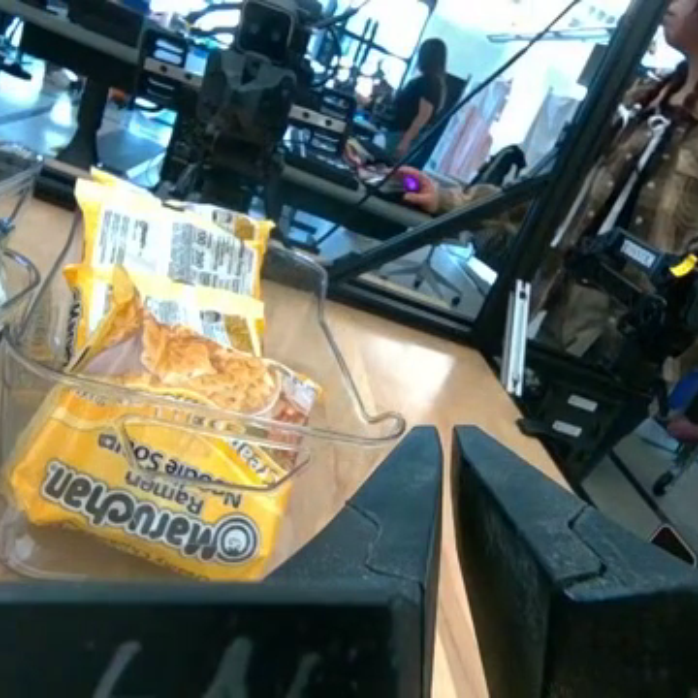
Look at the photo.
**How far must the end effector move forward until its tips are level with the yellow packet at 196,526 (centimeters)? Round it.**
13 cm in the pointing direction.

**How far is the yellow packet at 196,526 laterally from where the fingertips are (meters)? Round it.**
My estimate is 0.10 m left.

